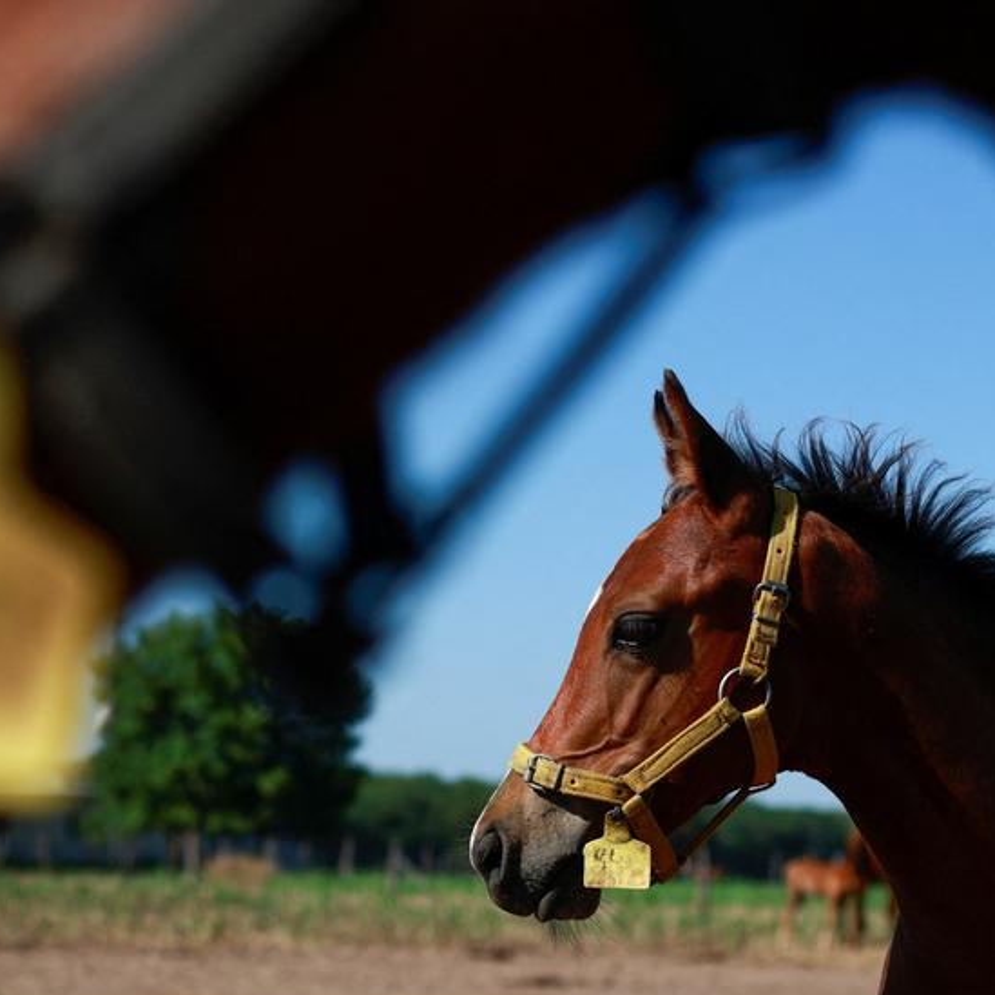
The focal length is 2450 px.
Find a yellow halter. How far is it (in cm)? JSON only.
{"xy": [695, 736], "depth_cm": 205.1}
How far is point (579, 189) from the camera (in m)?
1.058
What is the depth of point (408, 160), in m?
1.039
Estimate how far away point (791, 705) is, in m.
2.093
